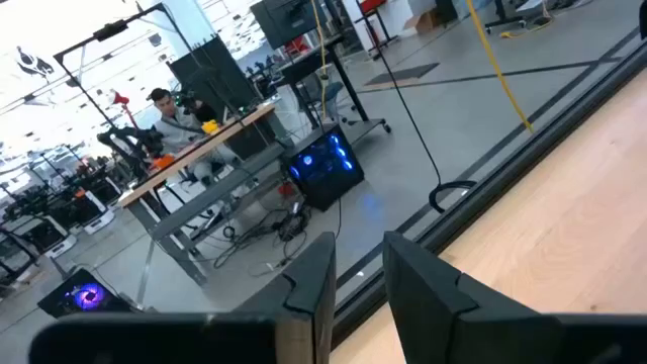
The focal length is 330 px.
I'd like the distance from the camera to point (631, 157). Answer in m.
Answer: 0.29
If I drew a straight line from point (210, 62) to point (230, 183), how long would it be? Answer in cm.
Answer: 99
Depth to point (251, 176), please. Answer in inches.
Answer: 99
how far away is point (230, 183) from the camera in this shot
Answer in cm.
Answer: 242
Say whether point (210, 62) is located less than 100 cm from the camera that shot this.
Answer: No
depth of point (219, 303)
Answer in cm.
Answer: 204
